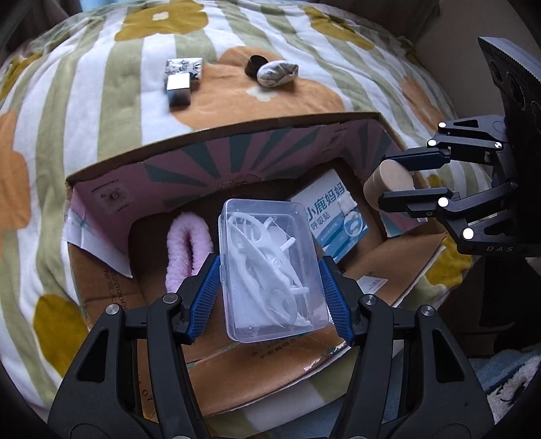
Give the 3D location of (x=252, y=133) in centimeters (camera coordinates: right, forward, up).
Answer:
(-1.6, 16.0, 6.2)

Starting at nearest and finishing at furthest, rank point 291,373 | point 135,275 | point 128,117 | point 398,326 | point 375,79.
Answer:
point 398,326, point 291,373, point 135,275, point 128,117, point 375,79

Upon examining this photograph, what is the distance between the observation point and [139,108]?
232mm

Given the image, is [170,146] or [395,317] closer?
[395,317]

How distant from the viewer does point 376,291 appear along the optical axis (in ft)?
0.518

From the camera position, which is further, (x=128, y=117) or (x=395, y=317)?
(x=128, y=117)

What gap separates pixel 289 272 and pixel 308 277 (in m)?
0.012

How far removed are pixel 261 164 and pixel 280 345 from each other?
0.558 feet

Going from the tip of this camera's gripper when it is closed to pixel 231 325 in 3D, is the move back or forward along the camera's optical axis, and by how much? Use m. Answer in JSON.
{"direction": "back", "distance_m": 0.028}

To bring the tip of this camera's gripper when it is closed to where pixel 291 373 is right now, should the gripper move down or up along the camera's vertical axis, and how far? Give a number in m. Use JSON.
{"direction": "down", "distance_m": 0.069}

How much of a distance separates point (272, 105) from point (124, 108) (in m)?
0.232

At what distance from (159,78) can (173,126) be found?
127 millimetres

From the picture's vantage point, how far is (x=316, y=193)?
0.228 metres

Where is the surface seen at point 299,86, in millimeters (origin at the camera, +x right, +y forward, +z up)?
(51, 326, 224)

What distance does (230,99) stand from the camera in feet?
0.903

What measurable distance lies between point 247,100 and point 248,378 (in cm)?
33.3

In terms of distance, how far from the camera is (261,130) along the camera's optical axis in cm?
16.1

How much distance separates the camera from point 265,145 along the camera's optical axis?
7.14 inches

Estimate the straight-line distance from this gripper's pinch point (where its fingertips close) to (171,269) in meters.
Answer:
0.084

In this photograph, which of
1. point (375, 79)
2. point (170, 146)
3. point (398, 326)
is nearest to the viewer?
point (398, 326)

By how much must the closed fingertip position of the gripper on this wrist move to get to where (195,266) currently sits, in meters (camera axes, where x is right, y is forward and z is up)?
(-0.062, 0.026, -0.012)

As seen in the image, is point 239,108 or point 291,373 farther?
point 239,108

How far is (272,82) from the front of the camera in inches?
11.58

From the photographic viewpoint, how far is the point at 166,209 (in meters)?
0.199

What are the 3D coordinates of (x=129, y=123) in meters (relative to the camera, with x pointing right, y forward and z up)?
(-0.199, 0.221, 0.121)

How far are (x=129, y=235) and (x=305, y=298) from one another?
18.7 cm

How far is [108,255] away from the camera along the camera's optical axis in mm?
136
